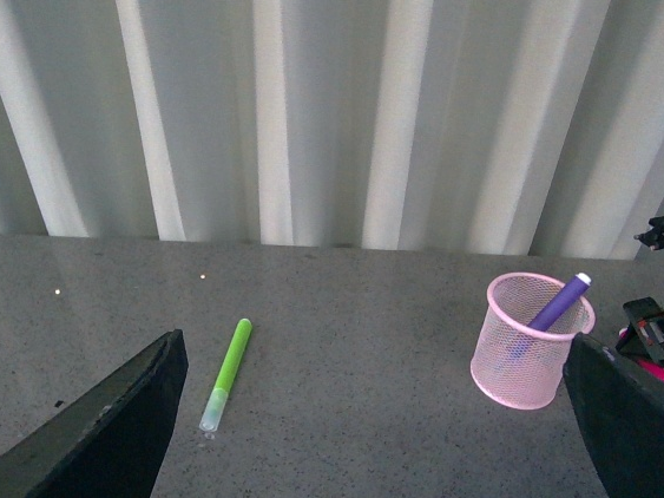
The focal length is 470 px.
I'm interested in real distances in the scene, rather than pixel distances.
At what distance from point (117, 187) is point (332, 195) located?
0.306 meters

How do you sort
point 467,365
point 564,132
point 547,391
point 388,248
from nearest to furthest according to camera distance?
point 547,391
point 467,365
point 564,132
point 388,248

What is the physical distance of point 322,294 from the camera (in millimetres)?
572

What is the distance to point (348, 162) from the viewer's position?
635 mm

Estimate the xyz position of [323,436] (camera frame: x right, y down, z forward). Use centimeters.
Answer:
(-0.7, 15.8, 39.7)

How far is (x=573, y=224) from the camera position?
0.686 meters

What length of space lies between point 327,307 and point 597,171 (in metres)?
0.412

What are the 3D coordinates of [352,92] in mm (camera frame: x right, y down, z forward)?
(25, -193, 583)

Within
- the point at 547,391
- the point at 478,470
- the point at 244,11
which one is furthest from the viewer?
the point at 244,11

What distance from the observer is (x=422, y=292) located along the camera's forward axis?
1.918 ft

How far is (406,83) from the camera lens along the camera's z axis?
53.4cm

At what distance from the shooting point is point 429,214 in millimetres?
672

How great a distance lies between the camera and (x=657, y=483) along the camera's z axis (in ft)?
0.247

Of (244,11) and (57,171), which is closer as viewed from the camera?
(244,11)

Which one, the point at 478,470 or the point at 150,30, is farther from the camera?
the point at 150,30

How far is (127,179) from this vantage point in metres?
0.662

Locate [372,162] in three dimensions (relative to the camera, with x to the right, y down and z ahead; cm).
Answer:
(5.3, -11.3, 61.8)

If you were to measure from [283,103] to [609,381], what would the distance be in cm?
51.2

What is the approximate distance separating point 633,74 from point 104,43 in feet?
2.070

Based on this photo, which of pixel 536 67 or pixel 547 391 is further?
pixel 536 67

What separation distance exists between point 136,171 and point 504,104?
49.6 centimetres

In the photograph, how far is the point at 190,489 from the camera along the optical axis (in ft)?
1.149

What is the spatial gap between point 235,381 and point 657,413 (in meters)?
0.408
